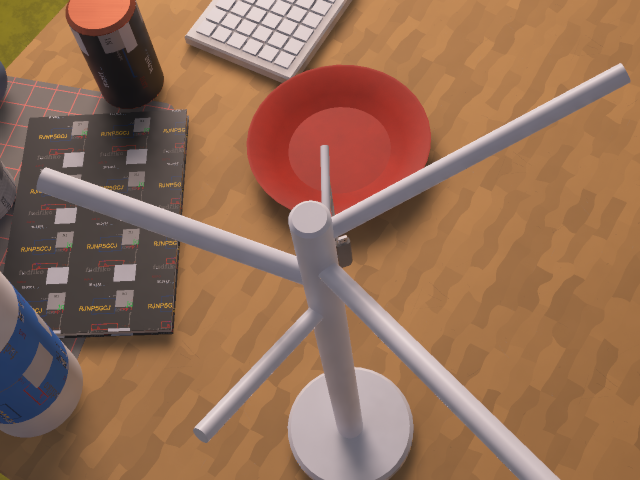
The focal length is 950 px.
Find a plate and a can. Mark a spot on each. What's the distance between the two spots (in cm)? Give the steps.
Plate: pixel (345, 119), depth ~ 93.1 cm
Can: pixel (117, 50), depth ~ 88.1 cm
Gap across the image ~ 22.1 cm
Depth gap = 93.1 - 88.1 = 5.0 cm
Straight-line distance = sqrt(gap across the image**2 + depth gap**2) = sqrt(22.1**2 + 5.0**2) = 22.7 cm
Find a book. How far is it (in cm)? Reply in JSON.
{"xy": [88, 248], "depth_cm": 87.9}
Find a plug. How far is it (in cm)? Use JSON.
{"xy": [344, 251], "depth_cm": 72.9}
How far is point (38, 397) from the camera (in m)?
0.757
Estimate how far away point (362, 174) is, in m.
0.900
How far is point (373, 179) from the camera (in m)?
0.896
